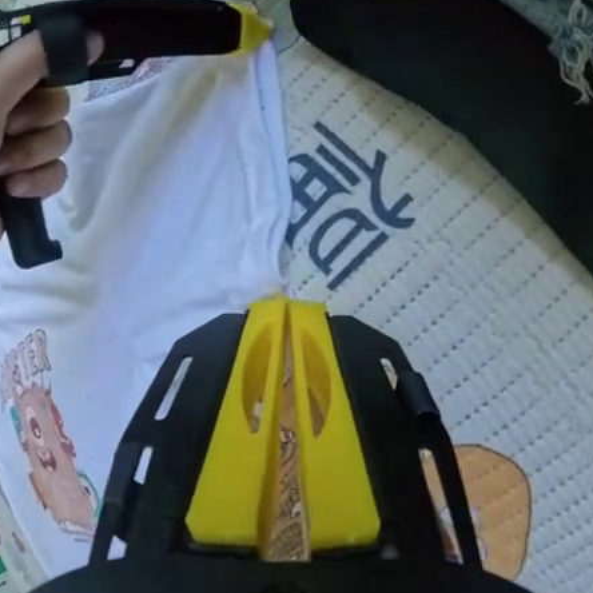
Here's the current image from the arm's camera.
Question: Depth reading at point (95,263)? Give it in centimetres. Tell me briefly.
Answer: It's about 25.9 cm away.

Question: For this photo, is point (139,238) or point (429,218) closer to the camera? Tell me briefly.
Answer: I'd say point (429,218).

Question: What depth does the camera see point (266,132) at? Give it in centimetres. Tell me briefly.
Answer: 18.6 cm, roughly.

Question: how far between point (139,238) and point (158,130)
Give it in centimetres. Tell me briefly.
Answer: I'd say 7.2 cm.

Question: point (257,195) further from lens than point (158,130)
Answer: No

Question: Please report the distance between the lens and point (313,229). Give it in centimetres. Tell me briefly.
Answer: It's 17.6 cm away.

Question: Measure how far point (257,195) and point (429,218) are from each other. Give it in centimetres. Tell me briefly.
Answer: They're about 8.7 cm apart.

